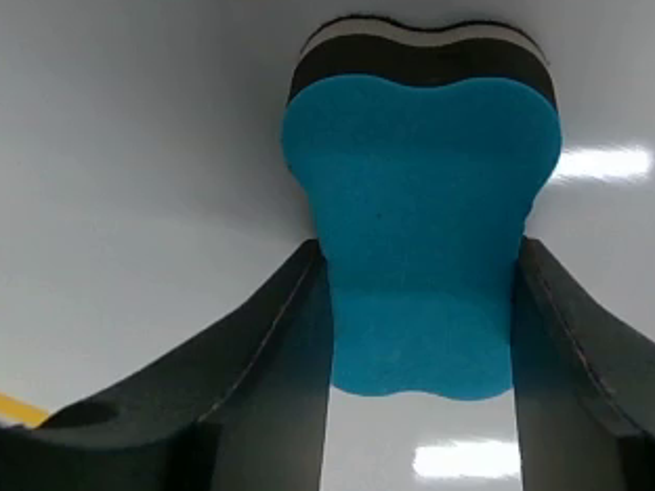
Q: Between pixel [498, 305] and pixel [542, 143], which is further from where the shot was taken?
A: pixel [498, 305]
Q: From the camera's point of view, is the blue eraser at pixel [423, 206] more than 22 cm away? True or false?
A: false
Q: Please tell me the depth of pixel [141, 78] as seen from the camera.
A: approx. 13.5 cm
Q: I'm trying to tell which is farther from the camera, pixel [139, 129] or pixel [517, 120].
A: pixel [139, 129]
Q: Work out how far pixel [412, 406] is from the camera's viewpoint.
A: approx. 19.5 cm
Q: Where along the depth axis is pixel [475, 458], counting from the camera?
A: approx. 21.1 cm
